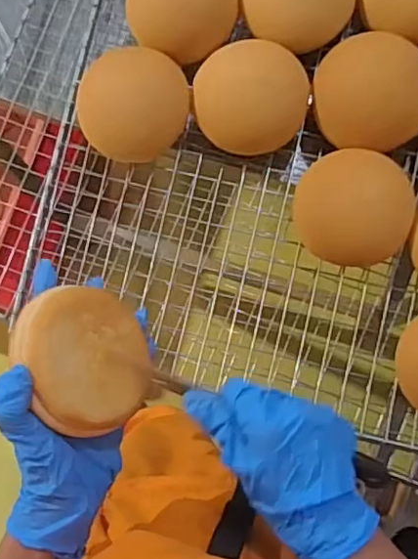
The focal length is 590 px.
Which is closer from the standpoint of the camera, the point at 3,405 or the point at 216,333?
the point at 3,405

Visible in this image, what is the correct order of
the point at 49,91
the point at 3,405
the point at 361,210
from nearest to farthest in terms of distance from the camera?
the point at 3,405 → the point at 361,210 → the point at 49,91

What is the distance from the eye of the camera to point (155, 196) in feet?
1.801

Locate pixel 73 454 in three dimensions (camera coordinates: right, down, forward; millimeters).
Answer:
(-87, 113, 359)

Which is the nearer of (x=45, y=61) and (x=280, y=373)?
(x=280, y=373)

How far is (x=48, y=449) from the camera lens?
0.343m

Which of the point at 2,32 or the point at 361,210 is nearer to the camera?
the point at 361,210

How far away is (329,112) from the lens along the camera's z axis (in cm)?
53.5

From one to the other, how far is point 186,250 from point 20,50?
265 millimetres

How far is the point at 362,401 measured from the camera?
1.668 ft

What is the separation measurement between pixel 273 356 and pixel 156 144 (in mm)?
217

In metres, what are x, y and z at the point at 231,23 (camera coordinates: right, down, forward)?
(0.017, -0.220, 0.546)

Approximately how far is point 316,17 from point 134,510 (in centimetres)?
45.2

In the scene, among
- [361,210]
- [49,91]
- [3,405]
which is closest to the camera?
[3,405]

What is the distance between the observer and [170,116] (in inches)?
21.32

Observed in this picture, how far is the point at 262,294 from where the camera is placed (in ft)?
1.736

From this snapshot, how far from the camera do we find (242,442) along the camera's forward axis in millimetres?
361

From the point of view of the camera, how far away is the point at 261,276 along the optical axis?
0.534m

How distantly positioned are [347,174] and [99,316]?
0.797 feet

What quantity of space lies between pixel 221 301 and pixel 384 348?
14.5cm

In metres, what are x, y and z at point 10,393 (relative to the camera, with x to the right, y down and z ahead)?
(-0.118, 0.068, 0.331)

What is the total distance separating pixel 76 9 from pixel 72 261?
0.847 ft

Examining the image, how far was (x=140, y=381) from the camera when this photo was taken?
381 millimetres
